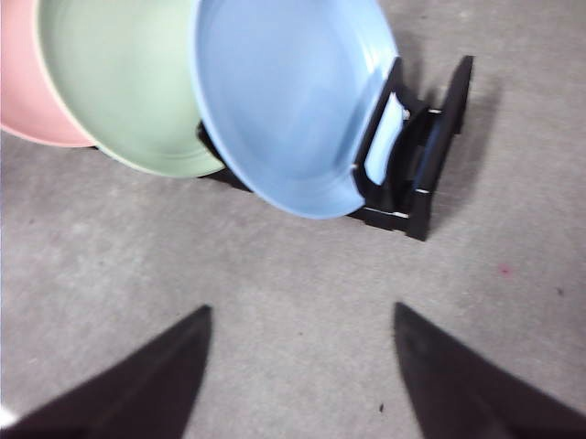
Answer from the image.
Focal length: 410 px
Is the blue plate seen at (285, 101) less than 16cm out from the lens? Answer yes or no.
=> no
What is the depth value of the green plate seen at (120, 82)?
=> The camera is 33.0cm from the green plate seen at (120, 82).
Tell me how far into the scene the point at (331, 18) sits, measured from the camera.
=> Roughly 31.4cm from the viewpoint.
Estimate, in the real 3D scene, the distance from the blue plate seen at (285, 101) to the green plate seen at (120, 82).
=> Around 14.0cm, point to point.
